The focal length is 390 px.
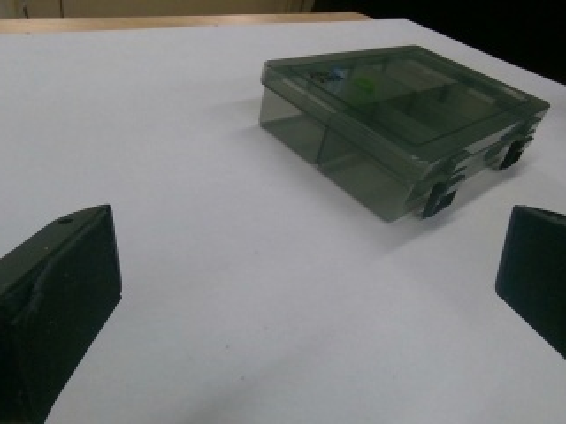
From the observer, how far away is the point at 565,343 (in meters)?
0.08

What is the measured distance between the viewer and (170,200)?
20.7 cm

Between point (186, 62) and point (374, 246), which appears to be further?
point (186, 62)

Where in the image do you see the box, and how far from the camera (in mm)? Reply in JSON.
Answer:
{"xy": [400, 121], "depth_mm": 251}

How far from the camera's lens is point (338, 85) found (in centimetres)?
26.3

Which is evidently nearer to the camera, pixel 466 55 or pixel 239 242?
pixel 239 242

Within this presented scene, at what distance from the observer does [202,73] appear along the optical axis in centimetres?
34.0

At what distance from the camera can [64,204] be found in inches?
7.42

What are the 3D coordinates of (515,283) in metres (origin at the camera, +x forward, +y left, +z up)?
(0.094, -0.056, -0.017)

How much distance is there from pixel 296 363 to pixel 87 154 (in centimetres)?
16.8

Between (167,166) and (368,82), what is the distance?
16.7 centimetres

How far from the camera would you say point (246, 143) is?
0.870 ft

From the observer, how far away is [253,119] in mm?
295

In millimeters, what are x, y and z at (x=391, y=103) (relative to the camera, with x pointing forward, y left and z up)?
(272, -76, 76)

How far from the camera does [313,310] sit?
17.3cm

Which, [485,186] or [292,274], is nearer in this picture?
[292,274]

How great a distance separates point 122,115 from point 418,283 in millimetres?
217

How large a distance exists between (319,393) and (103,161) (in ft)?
0.56
